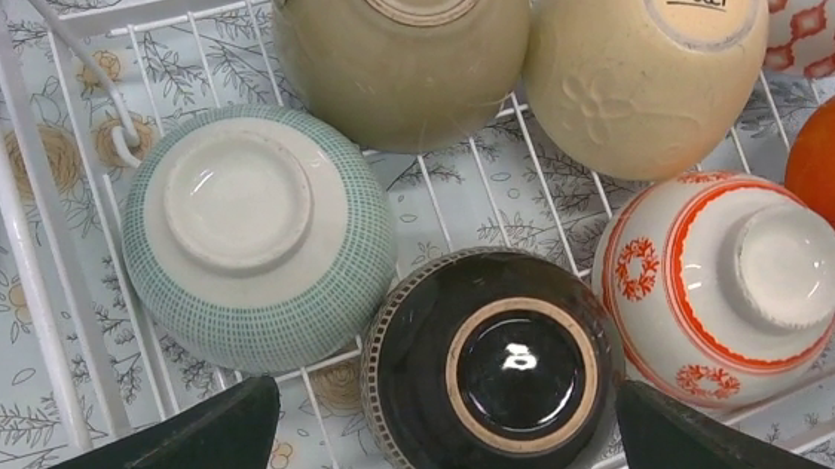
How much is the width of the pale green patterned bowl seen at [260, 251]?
3.9 inches

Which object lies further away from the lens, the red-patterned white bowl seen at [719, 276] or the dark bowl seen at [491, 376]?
The red-patterned white bowl is the farther one.

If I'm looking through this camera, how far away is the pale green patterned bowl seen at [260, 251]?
I'd estimate 8.2 inches.

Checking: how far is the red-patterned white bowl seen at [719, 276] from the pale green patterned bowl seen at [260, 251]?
Roughly 6.9 inches.

